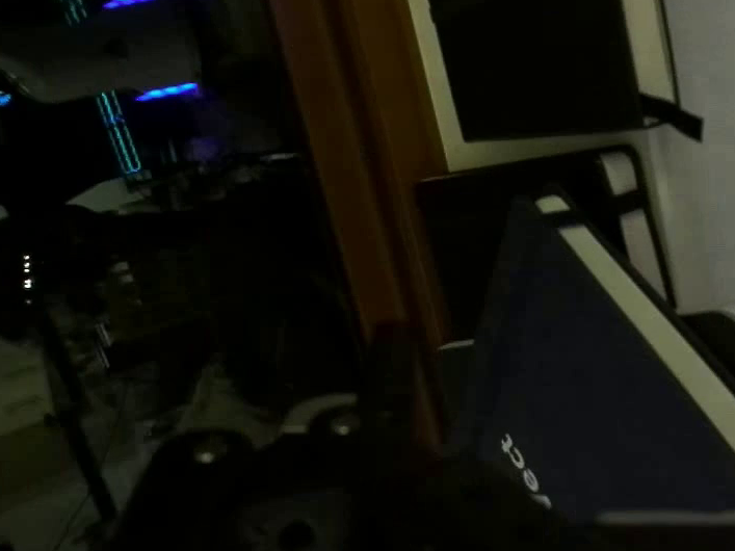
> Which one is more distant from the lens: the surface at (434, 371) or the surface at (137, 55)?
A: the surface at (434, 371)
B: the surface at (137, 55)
B
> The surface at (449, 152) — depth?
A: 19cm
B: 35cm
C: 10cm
B
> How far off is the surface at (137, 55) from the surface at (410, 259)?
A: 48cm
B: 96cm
B
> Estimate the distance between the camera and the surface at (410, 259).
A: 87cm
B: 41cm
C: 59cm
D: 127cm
B
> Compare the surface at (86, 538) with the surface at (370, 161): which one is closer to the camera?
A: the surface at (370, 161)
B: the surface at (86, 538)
A
